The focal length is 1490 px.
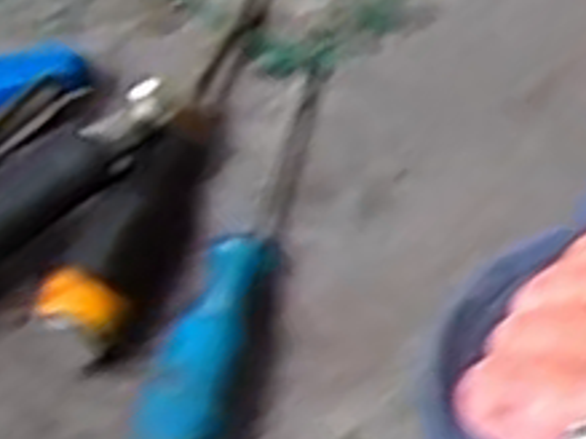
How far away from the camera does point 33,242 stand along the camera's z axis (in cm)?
51.1

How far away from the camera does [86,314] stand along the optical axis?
48.1 centimetres

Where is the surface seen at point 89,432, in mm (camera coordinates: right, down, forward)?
(-65, 68, 480)

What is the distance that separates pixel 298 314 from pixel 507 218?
83 mm

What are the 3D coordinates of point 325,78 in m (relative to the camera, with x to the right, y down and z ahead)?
(0.012, -0.054, 0.579)

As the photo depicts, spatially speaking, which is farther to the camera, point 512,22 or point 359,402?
point 512,22

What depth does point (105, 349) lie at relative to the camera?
0.48 m

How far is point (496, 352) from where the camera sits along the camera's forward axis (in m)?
0.45

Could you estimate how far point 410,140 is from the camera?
0.56 metres

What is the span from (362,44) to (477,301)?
16.2 centimetres

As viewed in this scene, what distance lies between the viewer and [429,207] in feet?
1.74

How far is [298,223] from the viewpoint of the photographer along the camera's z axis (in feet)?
1.73

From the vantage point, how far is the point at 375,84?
57.8 centimetres

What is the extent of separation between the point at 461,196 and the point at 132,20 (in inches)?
6.81

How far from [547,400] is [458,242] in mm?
100

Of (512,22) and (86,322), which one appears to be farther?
(512,22)

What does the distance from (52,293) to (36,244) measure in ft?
0.12

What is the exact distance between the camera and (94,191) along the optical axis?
0.52m

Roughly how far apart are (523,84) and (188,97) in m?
0.13

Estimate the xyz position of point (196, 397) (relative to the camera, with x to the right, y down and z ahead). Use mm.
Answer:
(-29, 54, 450)
